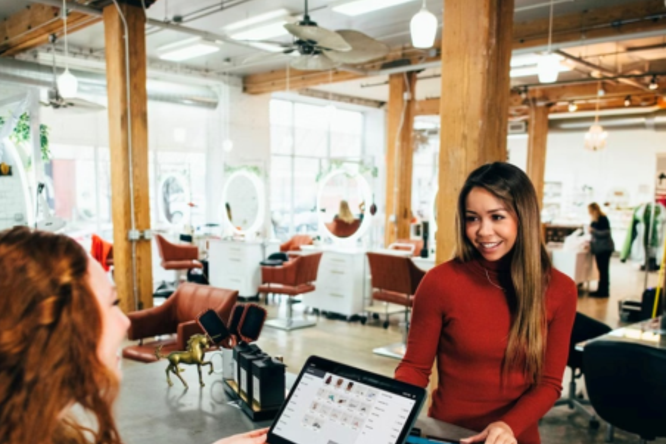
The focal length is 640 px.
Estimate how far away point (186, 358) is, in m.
2.322
